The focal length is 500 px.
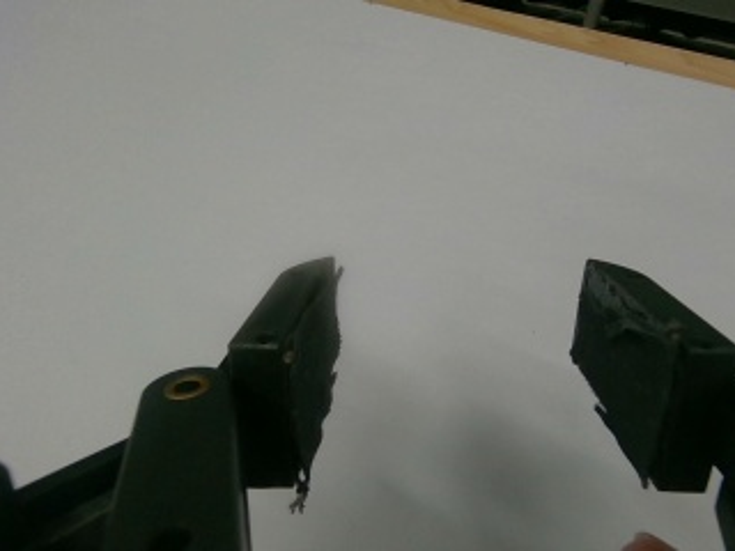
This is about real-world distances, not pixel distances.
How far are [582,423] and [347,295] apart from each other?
9.6 cm

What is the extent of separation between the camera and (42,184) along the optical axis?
250 millimetres

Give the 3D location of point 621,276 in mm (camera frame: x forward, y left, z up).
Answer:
(87, -46, 0)

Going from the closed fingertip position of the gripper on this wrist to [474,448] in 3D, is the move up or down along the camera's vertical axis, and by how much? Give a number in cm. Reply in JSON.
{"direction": "down", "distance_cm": 4.8}

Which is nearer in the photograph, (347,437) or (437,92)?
(347,437)

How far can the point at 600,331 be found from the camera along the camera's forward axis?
0.087 m

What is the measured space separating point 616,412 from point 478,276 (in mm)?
123

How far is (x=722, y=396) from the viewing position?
65 mm

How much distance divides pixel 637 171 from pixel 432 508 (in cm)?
19.9

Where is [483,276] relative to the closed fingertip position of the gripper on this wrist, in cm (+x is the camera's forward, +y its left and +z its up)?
(9.1, -3.0, 0.6)

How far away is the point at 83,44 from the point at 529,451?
14.90 inches

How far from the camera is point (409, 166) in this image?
253 mm

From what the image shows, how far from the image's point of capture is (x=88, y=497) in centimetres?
6.5

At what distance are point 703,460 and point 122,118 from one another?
1.017 ft

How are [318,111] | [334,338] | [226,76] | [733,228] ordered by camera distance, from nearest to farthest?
1. [334,338]
2. [733,228]
3. [318,111]
4. [226,76]

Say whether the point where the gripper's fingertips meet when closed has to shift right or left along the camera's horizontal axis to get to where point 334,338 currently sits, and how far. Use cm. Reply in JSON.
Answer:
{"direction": "left", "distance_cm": 2.4}

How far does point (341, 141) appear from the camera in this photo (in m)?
0.269

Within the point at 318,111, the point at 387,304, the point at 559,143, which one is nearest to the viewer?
the point at 387,304

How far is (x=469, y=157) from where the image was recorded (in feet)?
0.844

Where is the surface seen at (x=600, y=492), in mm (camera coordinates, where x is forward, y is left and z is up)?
(144, -70, -65)

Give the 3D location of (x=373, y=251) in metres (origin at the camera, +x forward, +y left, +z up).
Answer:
(0.214, -0.003, 0.010)

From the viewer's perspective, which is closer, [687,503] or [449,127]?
[687,503]

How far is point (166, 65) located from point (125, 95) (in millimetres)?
40

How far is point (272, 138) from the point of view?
10.74 inches

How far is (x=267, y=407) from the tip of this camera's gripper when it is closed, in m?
0.052

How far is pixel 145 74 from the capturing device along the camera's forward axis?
0.323m
